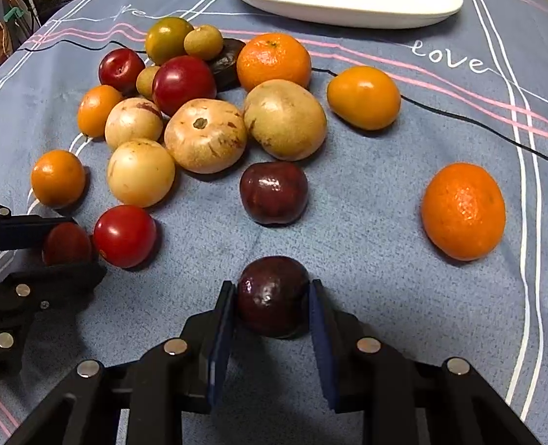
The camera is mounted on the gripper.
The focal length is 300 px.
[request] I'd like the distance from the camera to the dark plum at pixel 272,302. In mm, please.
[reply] 109 millimeters.
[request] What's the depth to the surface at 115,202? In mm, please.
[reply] 161 millimeters.
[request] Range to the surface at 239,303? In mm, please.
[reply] 115 millimeters.
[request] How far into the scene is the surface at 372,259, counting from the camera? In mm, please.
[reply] 133 millimeters.
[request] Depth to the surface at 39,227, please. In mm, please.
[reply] 129 millimeters.
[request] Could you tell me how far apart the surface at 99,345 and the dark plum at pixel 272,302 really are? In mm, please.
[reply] 94 millimeters.
